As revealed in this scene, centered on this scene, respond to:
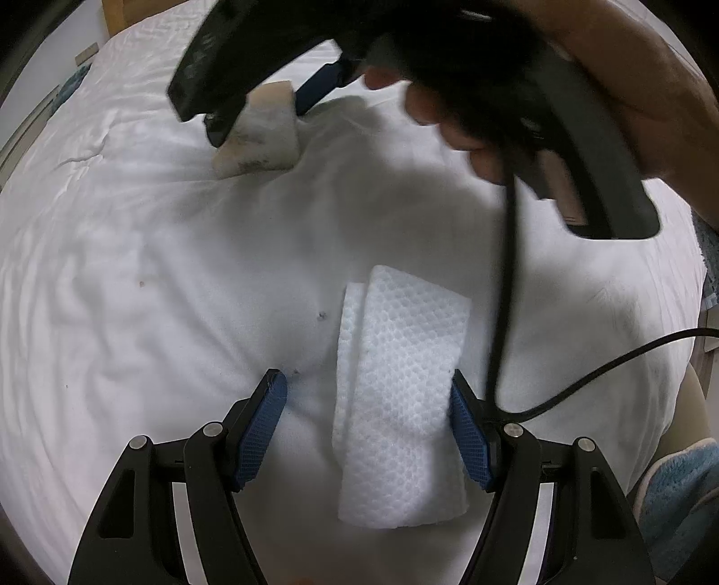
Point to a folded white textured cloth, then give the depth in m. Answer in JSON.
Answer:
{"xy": [399, 396], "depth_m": 0.100}

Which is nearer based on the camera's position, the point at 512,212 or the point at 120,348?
the point at 120,348

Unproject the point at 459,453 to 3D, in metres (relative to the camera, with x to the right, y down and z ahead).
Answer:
(0.040, 0.058, 0.096)

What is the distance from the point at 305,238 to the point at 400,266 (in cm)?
4.4

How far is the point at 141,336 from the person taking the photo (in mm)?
97

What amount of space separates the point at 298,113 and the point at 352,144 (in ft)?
0.158

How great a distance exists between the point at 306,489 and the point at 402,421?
1.85 inches

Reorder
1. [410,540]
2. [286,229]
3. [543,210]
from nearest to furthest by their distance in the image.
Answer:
[410,540]
[286,229]
[543,210]

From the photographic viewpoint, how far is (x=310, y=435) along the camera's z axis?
9.9 centimetres

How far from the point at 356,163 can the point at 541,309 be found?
0.125 m

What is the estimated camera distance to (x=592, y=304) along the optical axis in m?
0.124

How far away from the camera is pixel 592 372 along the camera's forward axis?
110 millimetres

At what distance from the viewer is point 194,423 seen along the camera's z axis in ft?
0.301

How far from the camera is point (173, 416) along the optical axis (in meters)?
0.090

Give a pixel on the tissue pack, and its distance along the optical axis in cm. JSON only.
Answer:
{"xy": [260, 134], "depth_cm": 12.9}

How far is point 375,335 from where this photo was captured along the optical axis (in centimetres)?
10.6

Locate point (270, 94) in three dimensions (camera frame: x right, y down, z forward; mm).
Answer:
(-54, -129, 127)

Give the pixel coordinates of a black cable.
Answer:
[508, 270]

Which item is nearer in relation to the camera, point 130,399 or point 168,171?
point 130,399

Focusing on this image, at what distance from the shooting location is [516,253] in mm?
130
